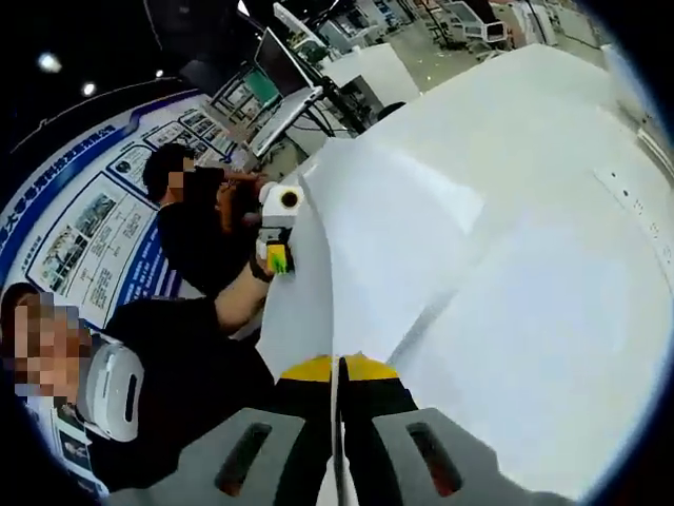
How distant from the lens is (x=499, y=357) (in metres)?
0.148

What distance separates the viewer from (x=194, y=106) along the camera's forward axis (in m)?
2.738

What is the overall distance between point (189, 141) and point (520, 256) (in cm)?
342.3

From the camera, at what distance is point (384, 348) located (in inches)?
8.99

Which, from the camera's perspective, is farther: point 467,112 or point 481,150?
point 467,112

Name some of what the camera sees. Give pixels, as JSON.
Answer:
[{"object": "table", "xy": [548, 316]}, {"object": "upright papers", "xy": [390, 232]}]

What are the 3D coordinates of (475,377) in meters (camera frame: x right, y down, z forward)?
(0.128, 0.114, 0.154)

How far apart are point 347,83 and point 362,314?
1934 millimetres

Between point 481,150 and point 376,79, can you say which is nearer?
point 481,150

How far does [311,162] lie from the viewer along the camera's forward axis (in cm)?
57.1

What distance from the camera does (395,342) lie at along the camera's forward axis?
0.225 meters

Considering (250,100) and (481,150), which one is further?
(250,100)

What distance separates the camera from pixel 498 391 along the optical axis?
0.432 ft

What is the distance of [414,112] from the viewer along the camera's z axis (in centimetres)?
40.5

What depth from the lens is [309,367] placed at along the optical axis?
9.5 cm

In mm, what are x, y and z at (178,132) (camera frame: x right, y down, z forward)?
(-2204, -1708, 2109)

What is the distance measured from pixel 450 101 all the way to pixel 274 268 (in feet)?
1.572
